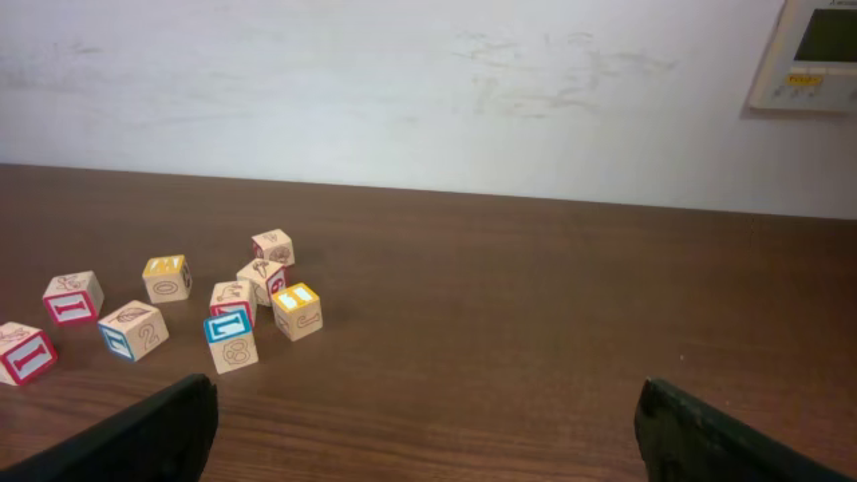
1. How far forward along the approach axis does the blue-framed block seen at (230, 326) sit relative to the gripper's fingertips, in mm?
193 mm
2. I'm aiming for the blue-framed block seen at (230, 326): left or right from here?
Left
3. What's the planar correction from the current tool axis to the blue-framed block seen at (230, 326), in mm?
145 mm to the left, 121 mm down
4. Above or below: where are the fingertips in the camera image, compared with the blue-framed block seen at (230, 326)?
Below
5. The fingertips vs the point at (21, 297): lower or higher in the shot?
Lower
